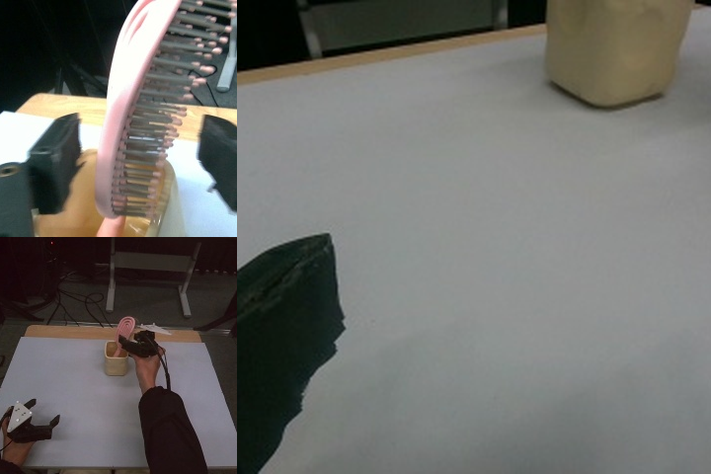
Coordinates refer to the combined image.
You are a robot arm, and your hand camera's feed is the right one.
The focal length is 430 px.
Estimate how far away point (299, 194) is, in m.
0.232
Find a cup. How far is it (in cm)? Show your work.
Pixel: (615, 50)
Edge pixels: (545, 54), (678, 54)
Apparent size = 678 - 545 = 133 px
True size ≈ 9.7 cm
Depth = focal length × true size / apparent size = 430 × 9.7 / 133 = 31.4 cm
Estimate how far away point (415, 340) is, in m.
0.162
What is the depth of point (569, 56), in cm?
31.2
